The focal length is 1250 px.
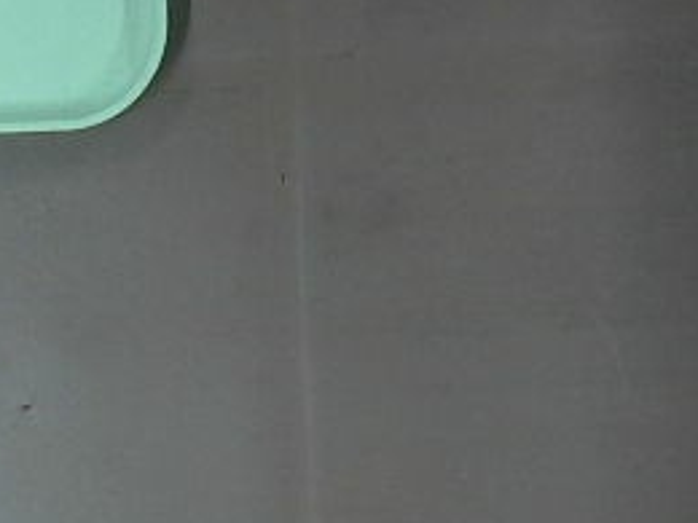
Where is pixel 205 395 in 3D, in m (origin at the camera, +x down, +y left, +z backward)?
(0.046, 0.049, -0.424)

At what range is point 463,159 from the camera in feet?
1.40

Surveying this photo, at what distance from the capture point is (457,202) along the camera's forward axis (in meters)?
0.43

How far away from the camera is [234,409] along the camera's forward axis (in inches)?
16.76

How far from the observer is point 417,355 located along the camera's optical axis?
1.416ft

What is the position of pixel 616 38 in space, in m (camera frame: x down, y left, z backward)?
(-0.072, -0.086, -0.428)

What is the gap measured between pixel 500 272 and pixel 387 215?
0.142ft

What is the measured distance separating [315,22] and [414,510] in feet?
0.56

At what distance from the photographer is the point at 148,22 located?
1.336 feet

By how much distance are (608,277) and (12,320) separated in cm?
20.3

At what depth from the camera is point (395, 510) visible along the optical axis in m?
0.44

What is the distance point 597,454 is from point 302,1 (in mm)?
185

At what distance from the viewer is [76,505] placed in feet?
1.39

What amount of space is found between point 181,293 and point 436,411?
3.83 inches

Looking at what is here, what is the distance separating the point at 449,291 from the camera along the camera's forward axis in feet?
1.41

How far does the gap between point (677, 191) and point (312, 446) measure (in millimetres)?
150

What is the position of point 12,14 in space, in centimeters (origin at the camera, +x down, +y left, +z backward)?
(-7.9, 10.8, -40.3)

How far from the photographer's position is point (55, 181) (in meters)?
0.41
